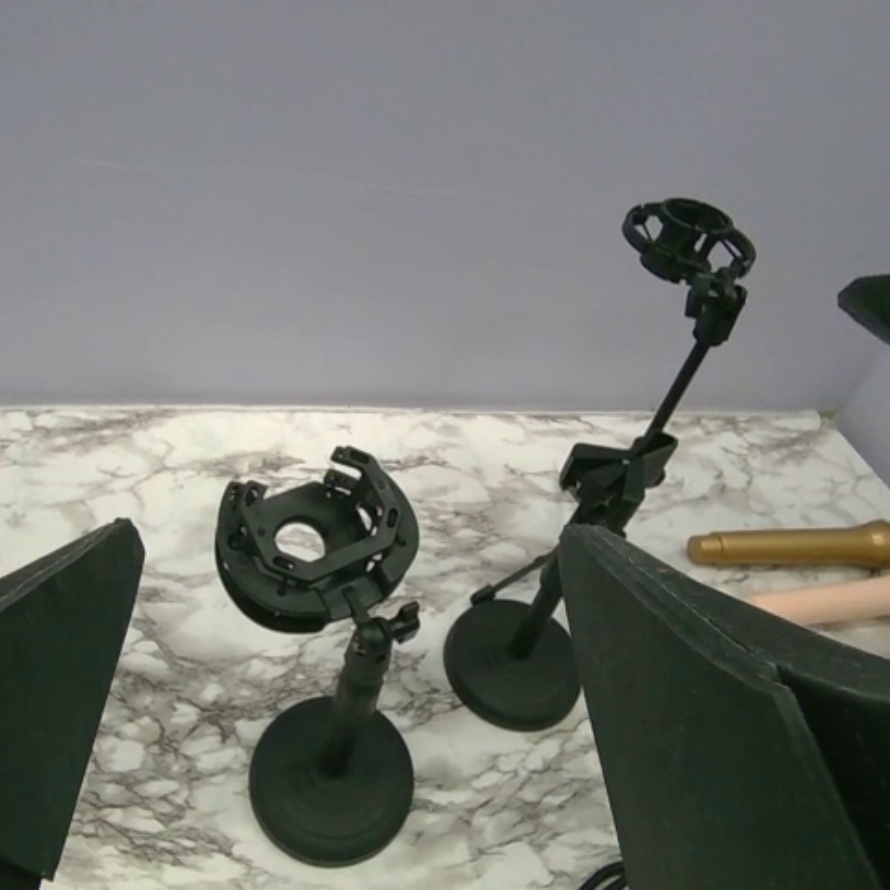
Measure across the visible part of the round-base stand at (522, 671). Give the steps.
Real size ≈ 10.7 cm
Opposite edges: (451, 632), (576, 702)
Apparent size = √((576 - 451)² + (702 - 632)²) = 143 px
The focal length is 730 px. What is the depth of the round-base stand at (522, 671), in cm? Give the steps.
Distance = focal length × real size / apparent size = 730 × 10.7 / 143 = 54.6 cm
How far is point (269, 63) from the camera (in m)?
0.53
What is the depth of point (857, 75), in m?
0.61
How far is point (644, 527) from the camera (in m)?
0.71
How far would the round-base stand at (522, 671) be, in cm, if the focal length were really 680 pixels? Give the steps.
Distance = focal length × real size / apparent size = 680 × 10.7 / 143 = 50.9 cm
